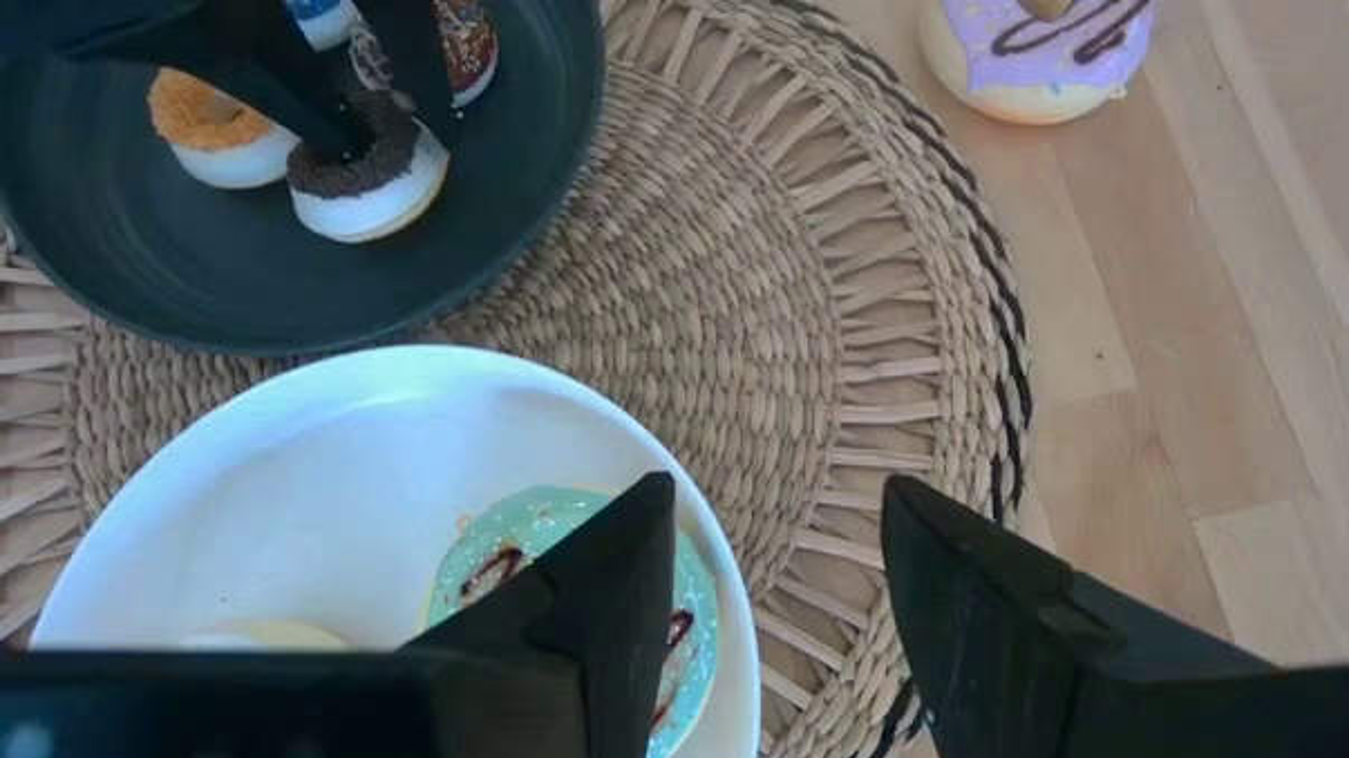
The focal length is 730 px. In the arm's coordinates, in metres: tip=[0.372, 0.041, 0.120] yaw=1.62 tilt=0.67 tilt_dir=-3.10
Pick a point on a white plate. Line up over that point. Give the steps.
White plate: at (280, 522)
Going straight down, the gripper lands at: (746, 579)
Error right in the image ~ -0.144 m
Error up in the image ~ 0.016 m
Image right, in the arm's axes = (cos(yaw), sin(yaw)) = (cos(1.62), sin(1.62)) = (-0.049, 0.999)
Image up, in the arm's axes = (-sin(yaw), cos(yaw)) = (-0.999, -0.049)
Move = error right * image right + error up * image up = -0.144 * (-0.049, 0.999) + 0.016 * (-0.999, -0.049) = (-0.009, -0.145) m
New position = tip + move = (0.372, 0.041) + (-0.009, -0.145) = (0.363, -0.104) m
Length of the move = sqrt((-0.009)**2 + (-0.145)**2) = 0.145 m
Lined up already (within 0.02 m)? 0.145 >= 0.02, so no
